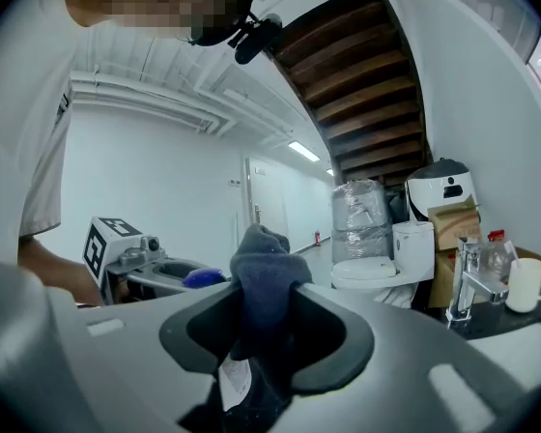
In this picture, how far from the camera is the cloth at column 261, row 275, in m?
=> Close to 0.10 metres.
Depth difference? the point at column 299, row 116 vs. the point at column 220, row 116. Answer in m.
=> Just about 0.34 metres.
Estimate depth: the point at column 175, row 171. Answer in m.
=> The point at column 175, row 171 sits about 1.58 metres away.
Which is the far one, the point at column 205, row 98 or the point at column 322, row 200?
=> The point at column 322, row 200 is farther.
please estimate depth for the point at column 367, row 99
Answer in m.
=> Estimated at 1.06 metres.
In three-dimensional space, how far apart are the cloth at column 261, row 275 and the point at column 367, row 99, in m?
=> Estimated: 1.85 metres.
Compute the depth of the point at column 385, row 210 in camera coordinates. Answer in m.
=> Looks like 1.05 metres.
